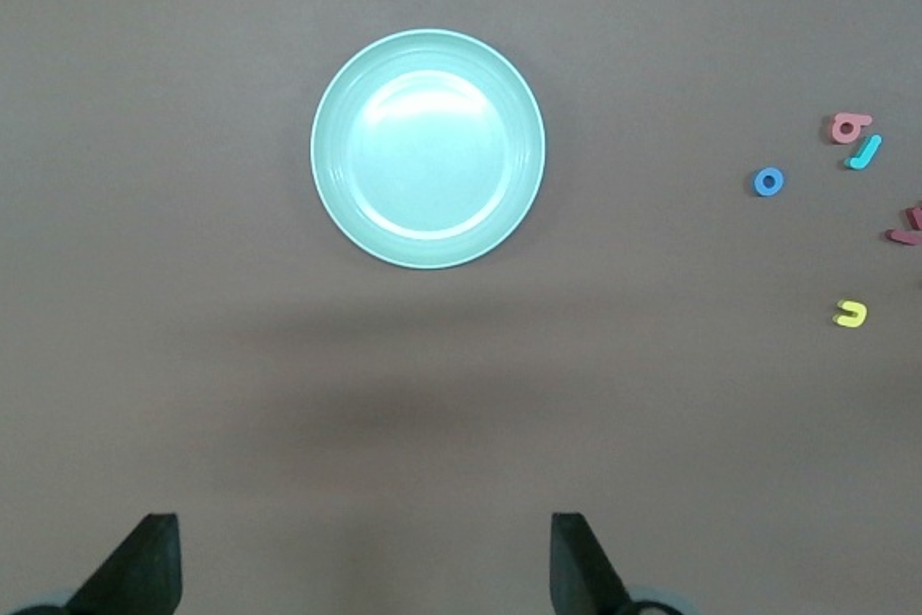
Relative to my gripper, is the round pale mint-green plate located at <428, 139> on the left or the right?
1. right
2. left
1
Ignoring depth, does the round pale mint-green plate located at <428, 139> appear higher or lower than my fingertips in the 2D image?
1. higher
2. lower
1
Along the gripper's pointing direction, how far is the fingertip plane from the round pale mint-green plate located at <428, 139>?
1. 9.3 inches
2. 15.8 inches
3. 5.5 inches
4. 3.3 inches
2
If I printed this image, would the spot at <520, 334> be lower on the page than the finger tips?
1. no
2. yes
1
